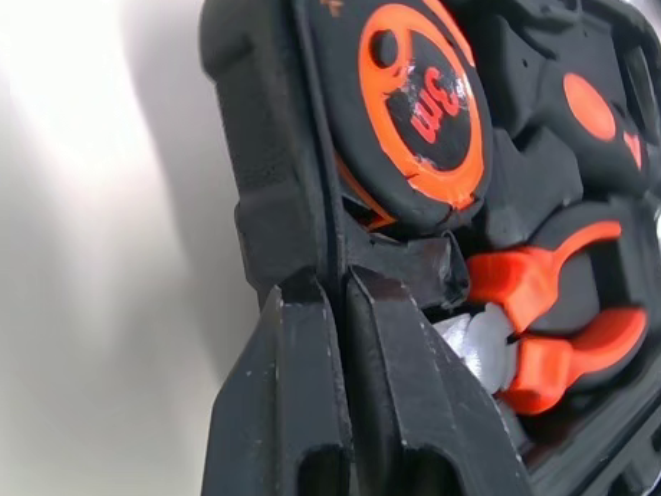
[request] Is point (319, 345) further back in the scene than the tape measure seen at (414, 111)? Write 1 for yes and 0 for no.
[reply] 0
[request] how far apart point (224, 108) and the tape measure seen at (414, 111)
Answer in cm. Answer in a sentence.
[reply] The estimated distance from the tape measure seen at (414, 111) to point (224, 108) is 3.9cm.
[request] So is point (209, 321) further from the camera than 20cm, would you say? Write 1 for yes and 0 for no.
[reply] 0
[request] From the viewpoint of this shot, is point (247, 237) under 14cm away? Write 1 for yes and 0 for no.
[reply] 1
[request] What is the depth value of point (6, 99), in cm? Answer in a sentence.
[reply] The range from the camera to point (6, 99) is 11.7cm.
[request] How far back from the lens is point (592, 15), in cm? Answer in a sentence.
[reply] The camera is separated from point (592, 15) by 21.3cm.
